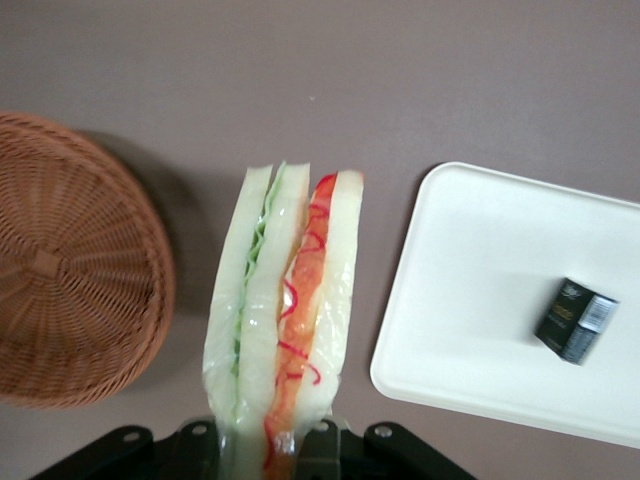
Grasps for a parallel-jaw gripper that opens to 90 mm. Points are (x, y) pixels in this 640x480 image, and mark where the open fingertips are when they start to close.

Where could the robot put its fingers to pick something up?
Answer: [[542, 350], [600, 286]]

